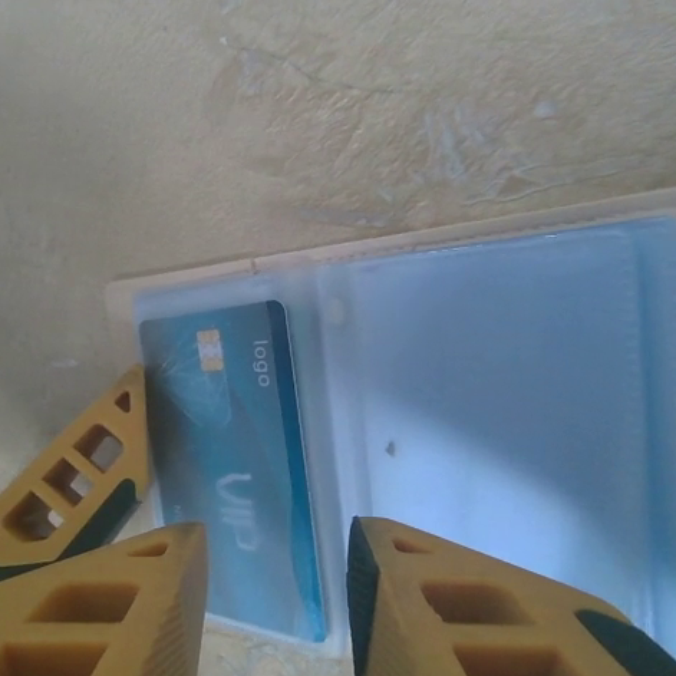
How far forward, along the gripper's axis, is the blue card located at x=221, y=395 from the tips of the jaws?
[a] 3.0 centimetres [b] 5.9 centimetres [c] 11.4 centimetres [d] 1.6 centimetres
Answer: [b]
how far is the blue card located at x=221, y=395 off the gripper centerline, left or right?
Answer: 1.6 centimetres left
